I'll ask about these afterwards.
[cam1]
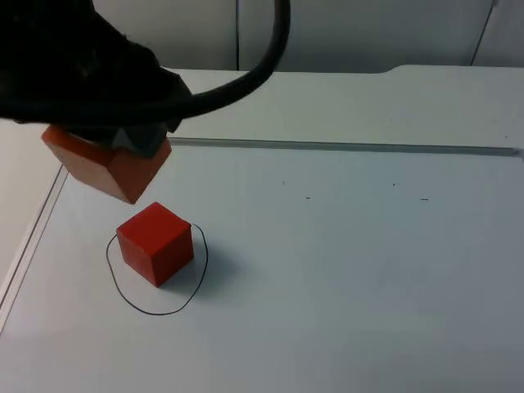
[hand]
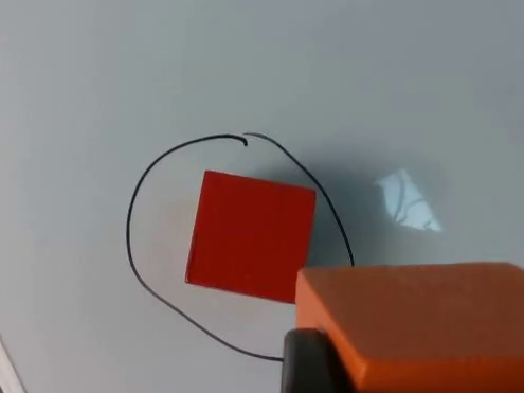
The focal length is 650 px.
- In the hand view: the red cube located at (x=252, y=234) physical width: 0.049 meters.
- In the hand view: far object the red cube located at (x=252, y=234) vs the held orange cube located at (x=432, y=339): The red cube.
